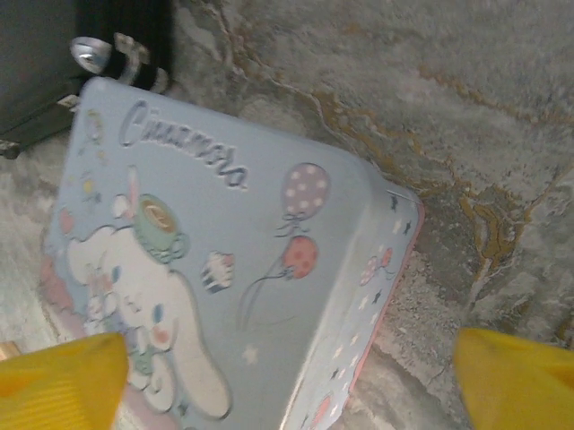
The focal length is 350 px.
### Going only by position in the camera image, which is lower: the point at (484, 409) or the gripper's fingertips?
the point at (484, 409)

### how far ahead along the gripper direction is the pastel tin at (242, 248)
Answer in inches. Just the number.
1.2

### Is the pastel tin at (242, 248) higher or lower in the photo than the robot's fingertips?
higher

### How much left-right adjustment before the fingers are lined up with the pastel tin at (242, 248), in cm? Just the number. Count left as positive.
+1.6

